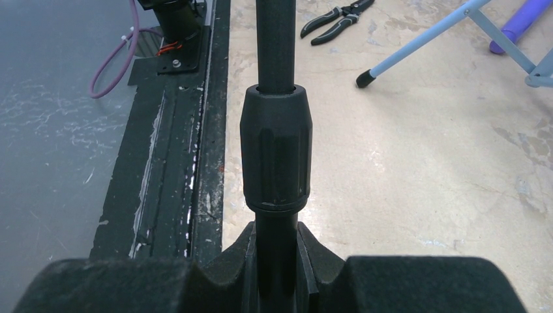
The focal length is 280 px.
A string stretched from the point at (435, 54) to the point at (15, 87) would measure 27.9 inches.
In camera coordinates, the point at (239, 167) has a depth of 14.7 inches.
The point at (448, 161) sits 14.0 inches from the camera.
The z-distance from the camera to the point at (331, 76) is 17.7 inches.
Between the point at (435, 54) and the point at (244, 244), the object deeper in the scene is the point at (435, 54).
